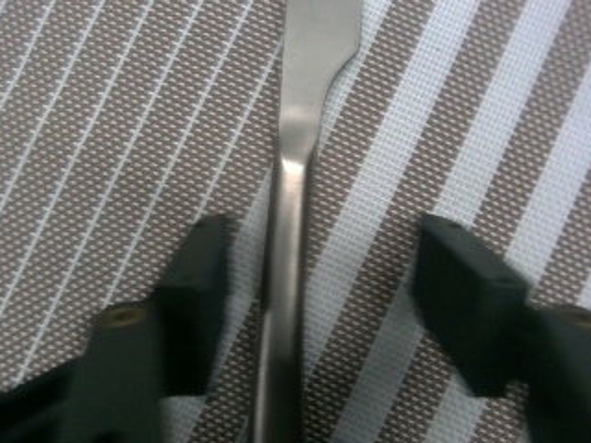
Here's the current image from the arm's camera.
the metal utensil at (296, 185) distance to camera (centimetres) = 10.4
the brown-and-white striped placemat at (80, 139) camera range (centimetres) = 10.9
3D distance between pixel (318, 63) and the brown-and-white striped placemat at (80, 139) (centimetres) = 6.9
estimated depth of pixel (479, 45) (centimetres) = 11.1
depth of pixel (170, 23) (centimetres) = 11.1
